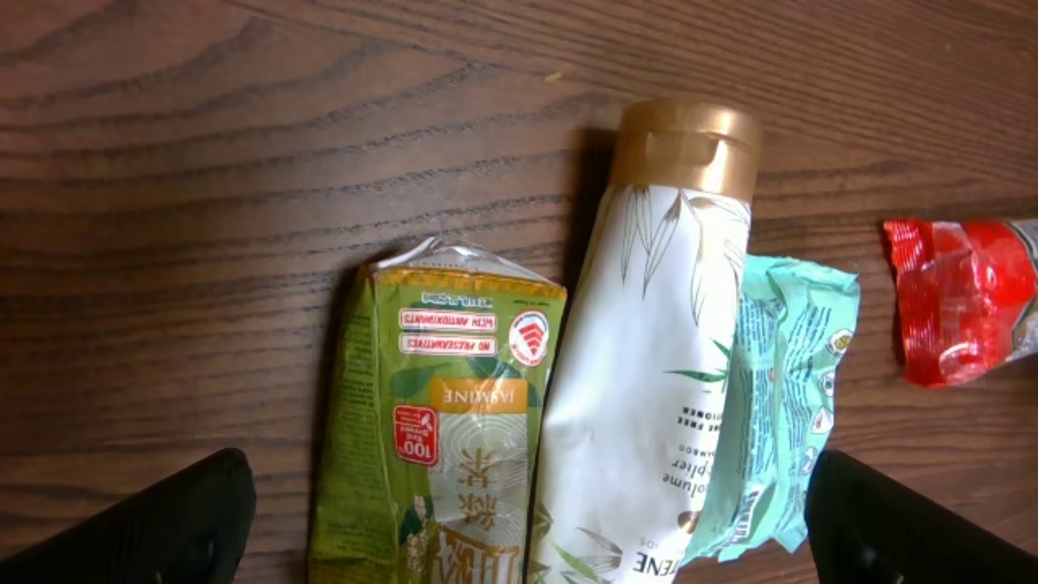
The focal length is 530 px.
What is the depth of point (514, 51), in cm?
18.5
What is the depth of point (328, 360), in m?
0.162
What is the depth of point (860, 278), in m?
0.269
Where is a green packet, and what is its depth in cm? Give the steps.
Pixel: (798, 302)
Endpoints: (748, 548), (807, 262)
Apparent size = sqrt((807 - 748)^2 + (548 - 262)^2) = 292 px
True size ≈ 11.6 cm
Distance = focal length * true size / apparent size = 530 * 11.6 / 292 = 21.1 cm
